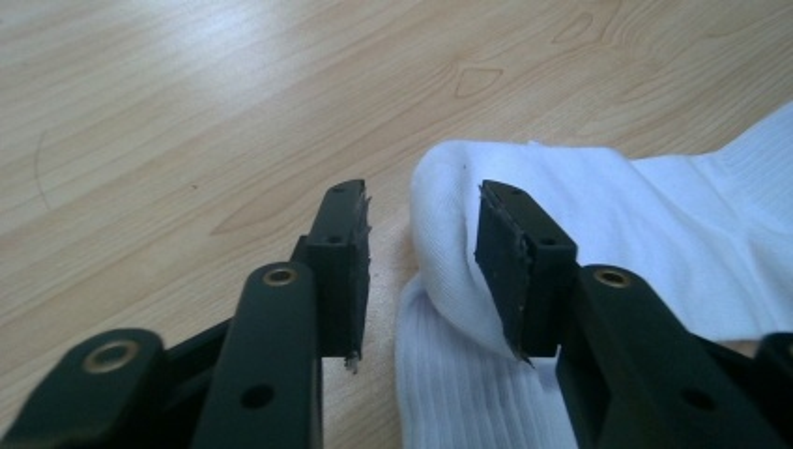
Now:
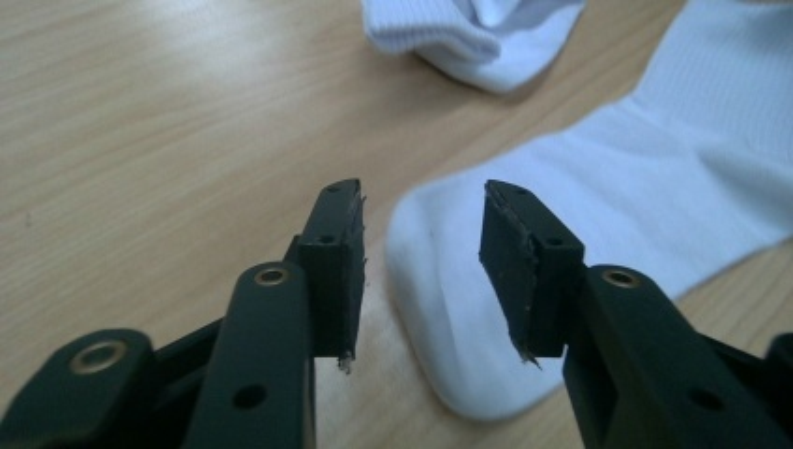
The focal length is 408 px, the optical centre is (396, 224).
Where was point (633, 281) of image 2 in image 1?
on the gripper
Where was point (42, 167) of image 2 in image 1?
out of view
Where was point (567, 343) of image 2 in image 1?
on the gripper
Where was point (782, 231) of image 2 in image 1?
out of view
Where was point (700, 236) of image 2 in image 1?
out of view
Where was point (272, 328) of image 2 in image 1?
on the gripper
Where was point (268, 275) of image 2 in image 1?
on the gripper
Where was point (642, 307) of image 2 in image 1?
on the gripper
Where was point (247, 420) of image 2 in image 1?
on the gripper
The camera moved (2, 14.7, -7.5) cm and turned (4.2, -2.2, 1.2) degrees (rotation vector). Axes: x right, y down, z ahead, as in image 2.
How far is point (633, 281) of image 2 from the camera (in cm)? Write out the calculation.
In image 1: it moves with the camera, so can't triangulate
Estimated depth ≈ 7.3 cm
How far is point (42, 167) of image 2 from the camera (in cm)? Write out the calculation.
In image 1: out of view, so can't triangulate
Estimated depth ≈ 17.2 cm
